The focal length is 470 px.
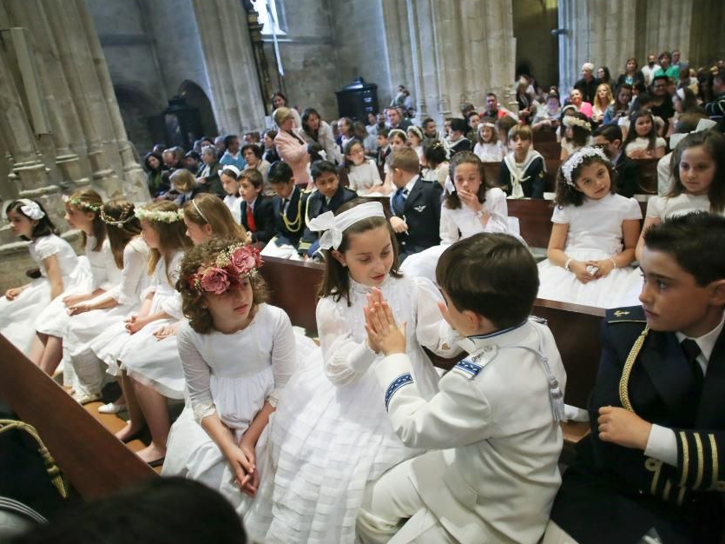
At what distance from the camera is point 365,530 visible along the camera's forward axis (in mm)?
1517

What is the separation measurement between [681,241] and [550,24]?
875 inches

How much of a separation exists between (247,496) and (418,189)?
287 centimetres

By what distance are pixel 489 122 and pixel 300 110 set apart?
9982mm

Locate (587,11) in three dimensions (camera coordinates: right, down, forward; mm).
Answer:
(6516, -7523, 13326)

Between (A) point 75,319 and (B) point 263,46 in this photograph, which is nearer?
(A) point 75,319

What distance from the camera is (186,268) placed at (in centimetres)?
198

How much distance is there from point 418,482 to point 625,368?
697mm

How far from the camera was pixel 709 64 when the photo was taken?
18.8m

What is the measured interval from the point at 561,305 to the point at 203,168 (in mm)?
8378

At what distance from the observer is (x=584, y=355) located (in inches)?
77.3

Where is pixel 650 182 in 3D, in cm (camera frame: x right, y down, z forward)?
(296, -92, 467)

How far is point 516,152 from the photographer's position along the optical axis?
510 centimetres

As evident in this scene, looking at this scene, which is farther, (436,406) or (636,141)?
(636,141)

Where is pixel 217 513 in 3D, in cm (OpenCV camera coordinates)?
(-17, 29, 57)

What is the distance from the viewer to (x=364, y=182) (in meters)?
6.43

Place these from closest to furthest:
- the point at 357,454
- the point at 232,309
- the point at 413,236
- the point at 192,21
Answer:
the point at 357,454 → the point at 232,309 → the point at 413,236 → the point at 192,21

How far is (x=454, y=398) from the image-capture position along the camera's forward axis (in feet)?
3.90

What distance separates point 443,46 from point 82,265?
8963mm

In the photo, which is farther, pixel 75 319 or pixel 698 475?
pixel 75 319

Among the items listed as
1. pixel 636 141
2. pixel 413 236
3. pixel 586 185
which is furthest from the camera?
pixel 636 141

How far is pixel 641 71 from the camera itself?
11.1m

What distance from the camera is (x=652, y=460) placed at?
47.7 inches
